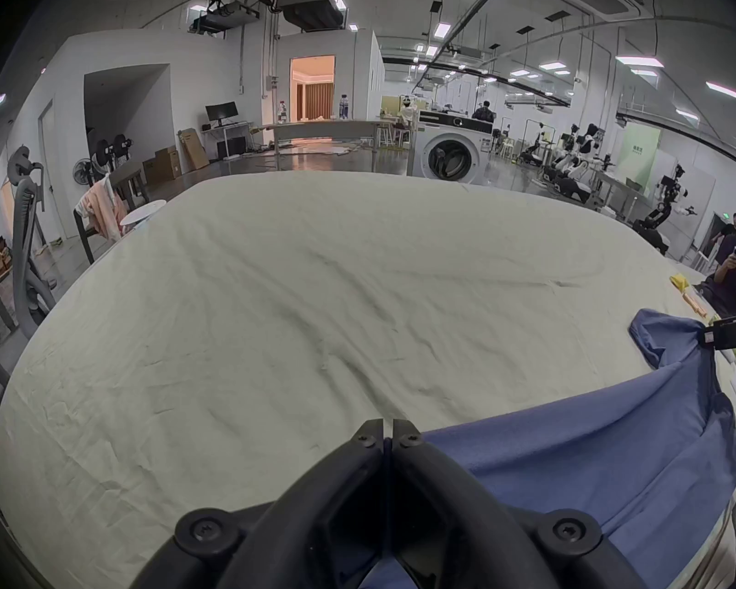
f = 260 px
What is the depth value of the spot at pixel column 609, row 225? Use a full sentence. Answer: The camera sees the spot at pixel column 609, row 225 at a depth of 0.748m.
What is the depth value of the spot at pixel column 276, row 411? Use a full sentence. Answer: The camera sees the spot at pixel column 276, row 411 at a depth of 0.201m.
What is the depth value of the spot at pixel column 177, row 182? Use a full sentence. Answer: The camera sees the spot at pixel column 177, row 182 at a depth of 3.453m.
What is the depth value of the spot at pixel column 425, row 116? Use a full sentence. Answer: The camera sees the spot at pixel column 425, row 116 at a depth of 1.604m.
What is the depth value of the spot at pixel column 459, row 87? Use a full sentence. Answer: The camera sees the spot at pixel column 459, row 87 at a depth of 5.528m.
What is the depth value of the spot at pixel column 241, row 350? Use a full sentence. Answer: The camera sees the spot at pixel column 241, row 350 at a depth of 0.247m.
